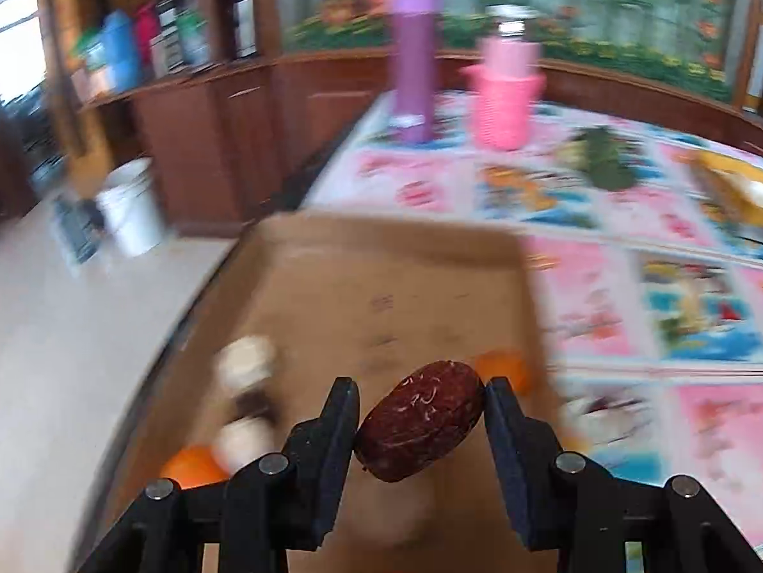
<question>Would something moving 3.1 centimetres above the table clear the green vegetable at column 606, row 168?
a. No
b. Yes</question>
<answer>a.</answer>
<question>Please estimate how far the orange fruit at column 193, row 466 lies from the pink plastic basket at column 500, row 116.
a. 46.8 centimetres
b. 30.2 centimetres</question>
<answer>a.</answer>
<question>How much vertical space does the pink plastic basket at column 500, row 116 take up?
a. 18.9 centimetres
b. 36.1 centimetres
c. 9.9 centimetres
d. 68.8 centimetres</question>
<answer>c.</answer>
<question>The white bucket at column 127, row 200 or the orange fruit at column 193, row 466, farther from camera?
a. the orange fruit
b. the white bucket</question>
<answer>b.</answer>
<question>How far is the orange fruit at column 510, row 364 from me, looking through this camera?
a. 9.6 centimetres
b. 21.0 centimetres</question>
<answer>b.</answer>
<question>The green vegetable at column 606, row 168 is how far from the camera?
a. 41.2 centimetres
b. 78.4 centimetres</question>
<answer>a.</answer>
